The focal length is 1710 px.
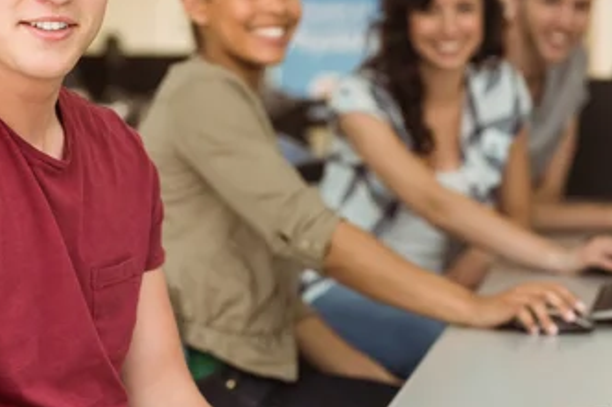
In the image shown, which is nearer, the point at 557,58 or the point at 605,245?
the point at 605,245

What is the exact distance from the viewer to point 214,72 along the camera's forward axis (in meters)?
2.59

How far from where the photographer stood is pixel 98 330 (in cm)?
172

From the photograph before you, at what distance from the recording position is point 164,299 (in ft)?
6.10

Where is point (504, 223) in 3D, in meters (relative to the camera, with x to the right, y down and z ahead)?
(0.36, 0.04, 3.09)

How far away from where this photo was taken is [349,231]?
2.52 meters

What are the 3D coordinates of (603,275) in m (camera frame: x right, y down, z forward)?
(0.54, 0.13, 3.13)

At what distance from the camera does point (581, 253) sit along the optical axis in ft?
10.2

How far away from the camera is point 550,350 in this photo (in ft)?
7.67

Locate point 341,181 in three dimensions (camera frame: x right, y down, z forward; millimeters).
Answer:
(71, -44, 3378)

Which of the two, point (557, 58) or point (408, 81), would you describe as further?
point (557, 58)

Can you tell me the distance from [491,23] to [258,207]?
121 centimetres

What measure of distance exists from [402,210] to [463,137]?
8.2 inches

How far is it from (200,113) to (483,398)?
0.76 meters

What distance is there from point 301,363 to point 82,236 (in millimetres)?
1259

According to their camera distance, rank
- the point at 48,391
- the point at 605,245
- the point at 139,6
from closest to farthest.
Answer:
the point at 48,391 → the point at 605,245 → the point at 139,6

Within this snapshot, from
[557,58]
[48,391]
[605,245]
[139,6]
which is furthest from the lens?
[139,6]

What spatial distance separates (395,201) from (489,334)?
895mm

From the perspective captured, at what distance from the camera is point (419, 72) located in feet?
11.1

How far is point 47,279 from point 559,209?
7.90 ft

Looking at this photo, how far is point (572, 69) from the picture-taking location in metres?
4.21

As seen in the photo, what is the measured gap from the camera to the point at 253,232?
265cm

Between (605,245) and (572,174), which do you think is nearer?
(605,245)
